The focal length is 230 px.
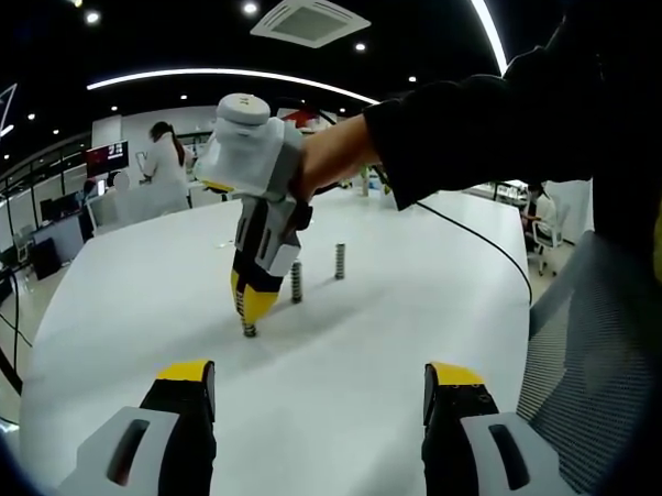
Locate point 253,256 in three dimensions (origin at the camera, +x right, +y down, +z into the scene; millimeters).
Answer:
(-75, 8, 217)

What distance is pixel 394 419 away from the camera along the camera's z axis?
5.59 inches

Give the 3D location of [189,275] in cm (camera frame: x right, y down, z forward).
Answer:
(-24.7, 4.6, 35.3)

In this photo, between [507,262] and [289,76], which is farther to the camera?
[289,76]

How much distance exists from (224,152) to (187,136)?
564.9 centimetres

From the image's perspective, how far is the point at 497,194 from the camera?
2423mm

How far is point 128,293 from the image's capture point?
0.923ft

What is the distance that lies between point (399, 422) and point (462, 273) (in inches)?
12.52

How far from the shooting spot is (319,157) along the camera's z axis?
178 millimetres

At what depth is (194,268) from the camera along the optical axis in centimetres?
37.8

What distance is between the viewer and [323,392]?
17.1 cm

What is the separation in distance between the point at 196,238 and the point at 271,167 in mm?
499

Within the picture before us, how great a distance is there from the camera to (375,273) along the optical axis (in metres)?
0.38

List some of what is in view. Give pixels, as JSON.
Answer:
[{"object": "person", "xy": [167, 166]}]

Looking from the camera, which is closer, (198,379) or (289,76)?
(198,379)

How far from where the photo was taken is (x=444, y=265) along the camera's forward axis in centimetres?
40.8

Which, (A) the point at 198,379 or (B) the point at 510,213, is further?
(B) the point at 510,213

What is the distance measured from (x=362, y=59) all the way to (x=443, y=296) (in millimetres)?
4679
